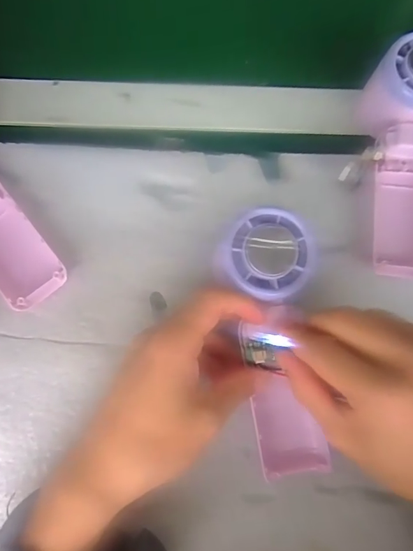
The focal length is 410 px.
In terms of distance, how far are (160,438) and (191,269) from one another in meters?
0.127

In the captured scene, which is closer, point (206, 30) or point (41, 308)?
point (41, 308)

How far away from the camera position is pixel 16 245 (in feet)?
0.910

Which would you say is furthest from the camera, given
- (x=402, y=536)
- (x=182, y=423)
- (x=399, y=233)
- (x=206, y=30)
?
(x=206, y=30)

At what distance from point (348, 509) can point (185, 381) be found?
145 millimetres

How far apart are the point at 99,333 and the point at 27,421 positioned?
7.3 centimetres

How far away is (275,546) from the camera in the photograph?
25.8 cm

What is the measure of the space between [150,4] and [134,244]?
325 millimetres

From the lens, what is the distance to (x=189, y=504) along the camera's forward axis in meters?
0.252

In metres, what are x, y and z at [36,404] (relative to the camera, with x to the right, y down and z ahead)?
(-0.112, 0.084, 0.260)

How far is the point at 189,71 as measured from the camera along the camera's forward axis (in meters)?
0.498

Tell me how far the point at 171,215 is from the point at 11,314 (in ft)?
0.433

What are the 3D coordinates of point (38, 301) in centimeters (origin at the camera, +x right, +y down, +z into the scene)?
(-11.6, 1.8, 27.5)

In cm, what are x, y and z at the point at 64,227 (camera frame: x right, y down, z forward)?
(-10.1, -3.4, 28.8)

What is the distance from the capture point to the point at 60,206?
0.957 ft

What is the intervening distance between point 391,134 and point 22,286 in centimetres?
27.8

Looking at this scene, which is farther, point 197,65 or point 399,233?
point 197,65

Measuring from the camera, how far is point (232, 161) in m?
0.320

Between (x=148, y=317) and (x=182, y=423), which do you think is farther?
(x=148, y=317)

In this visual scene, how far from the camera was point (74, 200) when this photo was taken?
0.295m

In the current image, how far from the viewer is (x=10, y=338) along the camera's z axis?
0.877 feet

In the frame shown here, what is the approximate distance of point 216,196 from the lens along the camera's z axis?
0.310 metres

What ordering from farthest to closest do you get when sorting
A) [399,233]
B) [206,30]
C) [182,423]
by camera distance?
[206,30]
[399,233]
[182,423]
